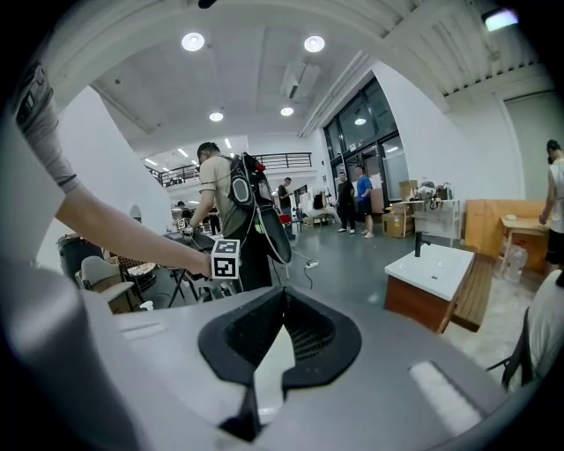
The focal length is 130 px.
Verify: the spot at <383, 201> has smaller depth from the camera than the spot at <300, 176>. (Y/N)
Y
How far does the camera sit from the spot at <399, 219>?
2.19 meters
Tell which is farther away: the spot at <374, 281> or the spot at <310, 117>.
the spot at <310, 117>
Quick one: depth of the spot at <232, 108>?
3.98 meters
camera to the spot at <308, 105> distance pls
4.32 meters
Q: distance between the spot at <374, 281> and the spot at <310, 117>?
5.94 meters
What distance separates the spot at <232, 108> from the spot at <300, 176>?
4.02 meters
